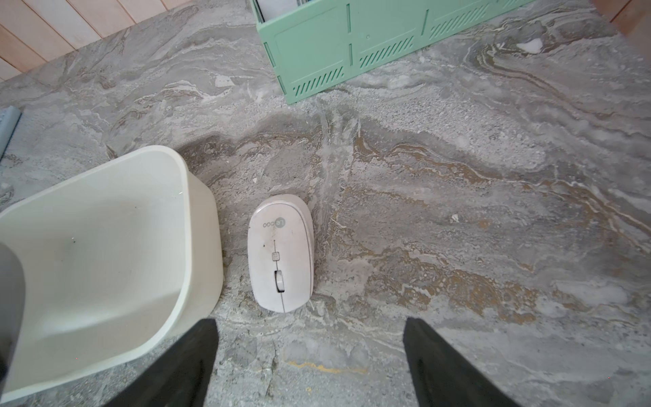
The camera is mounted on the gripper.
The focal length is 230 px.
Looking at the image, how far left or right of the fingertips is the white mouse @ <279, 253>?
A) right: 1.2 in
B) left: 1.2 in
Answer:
B)
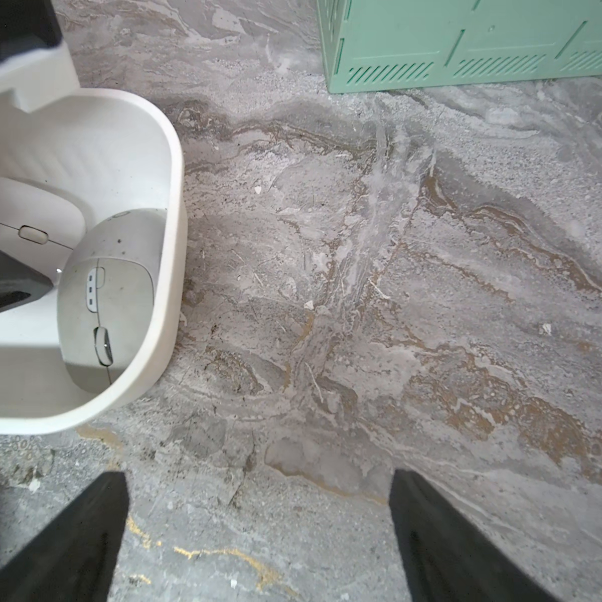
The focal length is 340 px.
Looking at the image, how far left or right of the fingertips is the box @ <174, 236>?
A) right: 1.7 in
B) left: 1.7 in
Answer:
B)
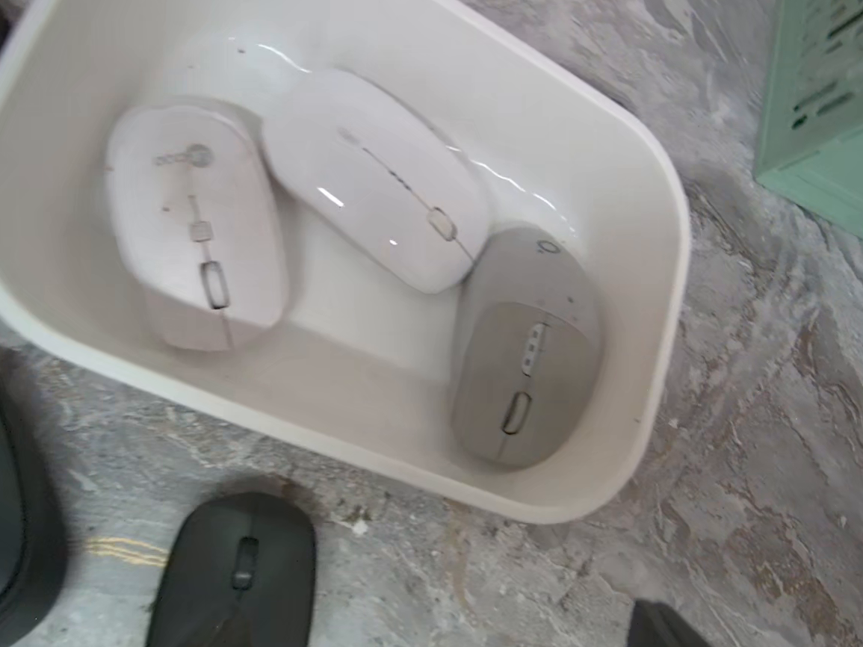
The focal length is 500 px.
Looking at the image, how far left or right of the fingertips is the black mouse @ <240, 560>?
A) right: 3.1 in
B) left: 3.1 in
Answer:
B)
